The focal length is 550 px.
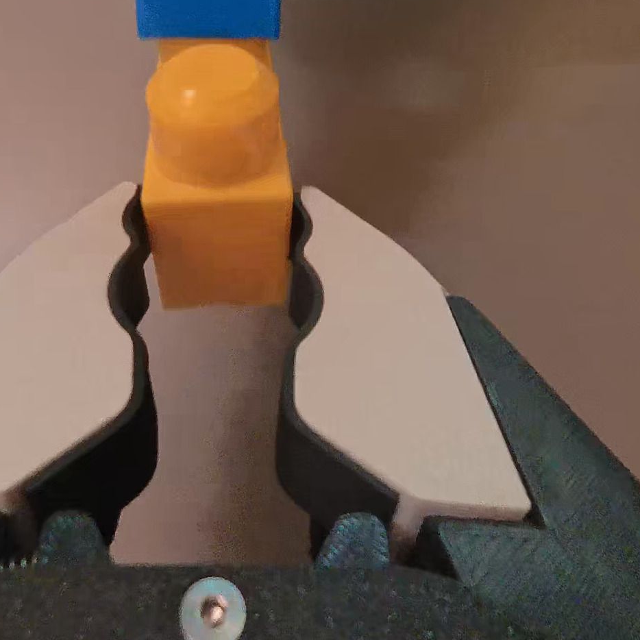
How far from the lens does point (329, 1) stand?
0.734ft

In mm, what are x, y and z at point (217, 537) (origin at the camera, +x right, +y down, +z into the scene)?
(-35, 68, 186)

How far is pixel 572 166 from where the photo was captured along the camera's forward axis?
0.733 ft

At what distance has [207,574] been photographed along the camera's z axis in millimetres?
55

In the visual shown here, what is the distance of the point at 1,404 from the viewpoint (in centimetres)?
6.9

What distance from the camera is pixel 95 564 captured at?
5.7cm

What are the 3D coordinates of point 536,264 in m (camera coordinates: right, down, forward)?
(0.074, -0.022, 0.215)

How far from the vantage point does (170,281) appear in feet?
0.407

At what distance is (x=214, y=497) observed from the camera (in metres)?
0.188

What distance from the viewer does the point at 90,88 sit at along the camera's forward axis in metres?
0.204

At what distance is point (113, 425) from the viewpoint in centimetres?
6.9
